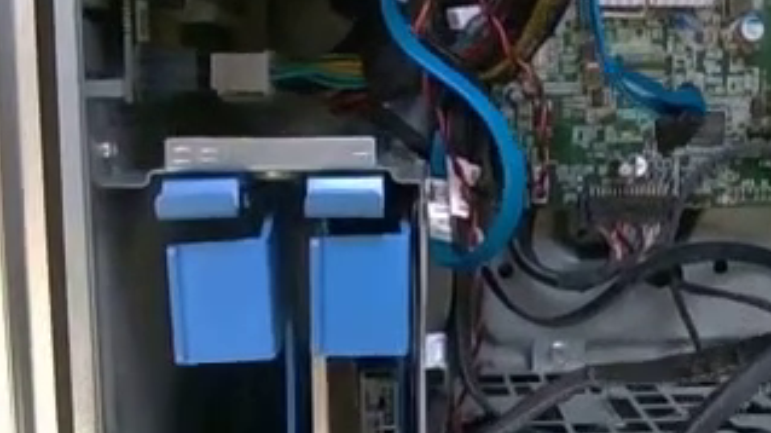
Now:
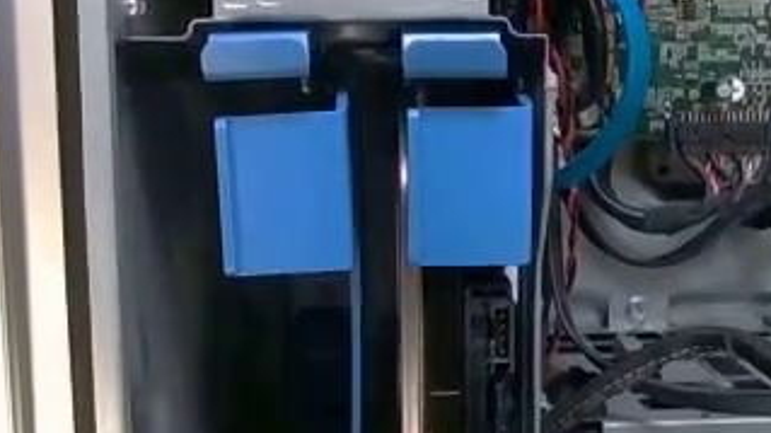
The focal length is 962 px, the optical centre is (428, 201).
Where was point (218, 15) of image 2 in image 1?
[169, 167]
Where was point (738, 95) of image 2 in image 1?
[641, 171]
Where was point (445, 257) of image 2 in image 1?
[342, 350]
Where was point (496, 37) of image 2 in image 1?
[379, 183]
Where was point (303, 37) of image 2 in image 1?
[234, 183]
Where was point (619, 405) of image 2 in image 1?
out of view
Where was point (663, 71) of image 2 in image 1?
[575, 150]
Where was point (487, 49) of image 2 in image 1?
[369, 196]
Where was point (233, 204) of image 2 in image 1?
[181, 309]
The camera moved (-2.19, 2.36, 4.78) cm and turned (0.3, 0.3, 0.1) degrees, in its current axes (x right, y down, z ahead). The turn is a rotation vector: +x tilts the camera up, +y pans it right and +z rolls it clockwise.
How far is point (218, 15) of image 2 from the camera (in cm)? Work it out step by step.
Match in image 1: (169, 167)
Lens distortion: small
With the camera's turn undone = (169, 167) rotated by (-0.3, -0.3, -0.1) degrees = (164, 172)
Parallax in y = 172 - 15 = 157 px
Pixels from centre = 172 - 201 = -29 px
Depth = (focal length * move down - pixels from centre * move ahead) / parallax = (962 * 2.36 - (-29) * 4.78) / 157 = (2270.32 - (-138.62)) / 157 = 2408.94 / 157 = 15.3 cm
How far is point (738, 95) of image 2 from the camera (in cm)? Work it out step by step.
Match in image 1: (641, 171)
Lens distortion: small
With the camera's turn undone = (641, 171) rotated by (-0.3, -0.3, -0.1) degrees = (636, 176)
Parallax in x = 636 - 738 = -102 px
Pixels from centre = 636 - 428 = 208 px
Depth = (focal length * move right - pixels from centre * move ahead) / parallax = (962 * (-2.19) - 208 * 4.78) / (-102) = (-2106.78 - 994.24) / (-102) = -3101.02 / (-102) = 30.4 cm
